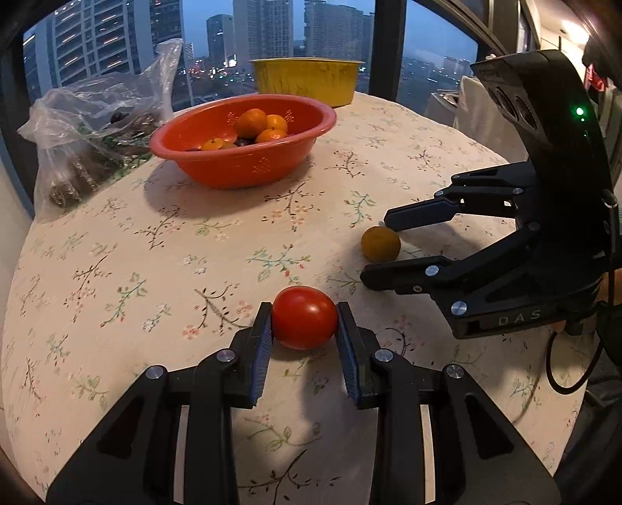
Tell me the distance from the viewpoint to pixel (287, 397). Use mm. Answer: Estimated at 104mm.
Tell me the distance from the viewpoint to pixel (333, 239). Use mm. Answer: Estimated at 177mm.
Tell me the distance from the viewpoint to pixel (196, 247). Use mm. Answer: Estimated at 172mm.
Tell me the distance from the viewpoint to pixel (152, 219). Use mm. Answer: Estimated at 194mm.
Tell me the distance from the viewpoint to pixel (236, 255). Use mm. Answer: Estimated at 168mm.
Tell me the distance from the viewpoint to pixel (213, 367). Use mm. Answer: Estimated at 71mm.
